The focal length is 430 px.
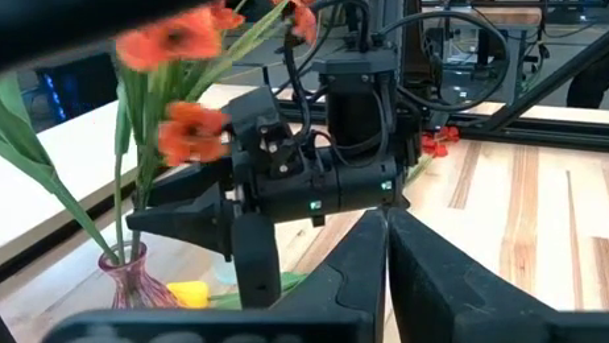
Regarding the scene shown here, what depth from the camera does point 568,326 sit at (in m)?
0.034

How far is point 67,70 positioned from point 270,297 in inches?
138.10

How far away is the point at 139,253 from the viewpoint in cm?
37.6

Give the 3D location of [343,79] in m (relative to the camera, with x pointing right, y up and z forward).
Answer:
(0.029, 0.067, 0.308)

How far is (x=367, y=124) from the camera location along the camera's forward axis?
1.050ft

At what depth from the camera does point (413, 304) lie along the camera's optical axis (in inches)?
3.13

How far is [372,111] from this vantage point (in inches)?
12.41

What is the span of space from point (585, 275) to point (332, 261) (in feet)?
1.503

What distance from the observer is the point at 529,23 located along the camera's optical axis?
1671 millimetres

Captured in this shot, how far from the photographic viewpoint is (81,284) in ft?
1.715

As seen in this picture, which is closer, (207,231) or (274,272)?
(274,272)

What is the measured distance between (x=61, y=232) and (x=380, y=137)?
1.637ft

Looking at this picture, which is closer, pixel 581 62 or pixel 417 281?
pixel 417 281

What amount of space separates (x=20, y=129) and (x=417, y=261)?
0.303 m

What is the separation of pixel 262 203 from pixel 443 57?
3.122 m

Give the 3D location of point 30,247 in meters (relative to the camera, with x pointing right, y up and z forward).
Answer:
(-0.350, -0.097, 0.591)

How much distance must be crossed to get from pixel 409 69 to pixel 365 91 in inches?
15.89

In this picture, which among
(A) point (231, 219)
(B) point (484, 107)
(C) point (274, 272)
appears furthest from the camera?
(B) point (484, 107)

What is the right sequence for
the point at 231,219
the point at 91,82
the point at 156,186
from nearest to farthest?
the point at 231,219
the point at 156,186
the point at 91,82

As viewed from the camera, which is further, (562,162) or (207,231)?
(562,162)

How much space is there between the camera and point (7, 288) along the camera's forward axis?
53.4 cm

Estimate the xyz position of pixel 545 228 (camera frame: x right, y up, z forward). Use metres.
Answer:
(0.292, -0.070, 0.491)

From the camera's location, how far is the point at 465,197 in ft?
1.876
